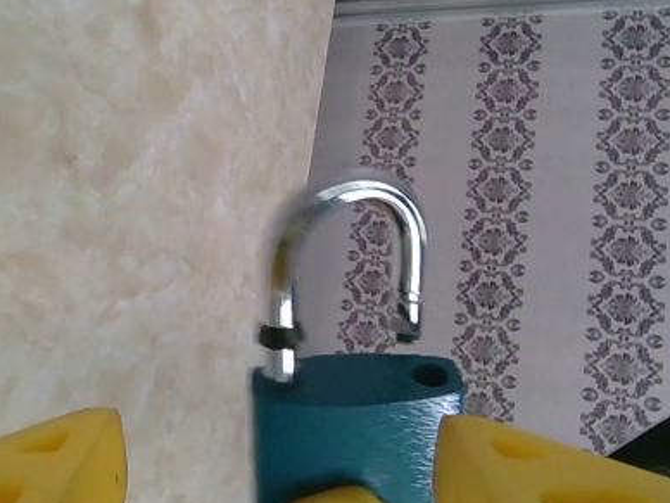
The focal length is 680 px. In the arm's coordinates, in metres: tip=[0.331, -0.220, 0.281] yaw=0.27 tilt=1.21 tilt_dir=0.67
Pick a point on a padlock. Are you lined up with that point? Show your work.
Padlock: at (356, 427)
Where the gripper would land if it went straight down: left of the picture
Offset right in the picture ≈ 0.024 m
Offset up in the picture ≈ -0.006 m
Picture right, in the arm's axes = (cos(yaw), sin(yaw)) = (cos(0.27), sin(0.27)) = (0.964, 0.267)
Picture up, in the arm's axes = (-sin(yaw), cos(yaw)) = (-0.267, 0.964)
Move = offset right * picture right + offset up * picture up = 0.024 * (0.964, 0.267) + (-0.006) * (-0.267, 0.964) = (0.025, 0.001) m
Target = tip + move = (0.331, -0.220) + (0.025, 0.001) = (0.356, -0.219) m
Length of the move = sqrt(0.025^2 + 0.001^2) = 0.025 m
Lined up (within 0.02 m)? 0.025 >= 0.02, so no
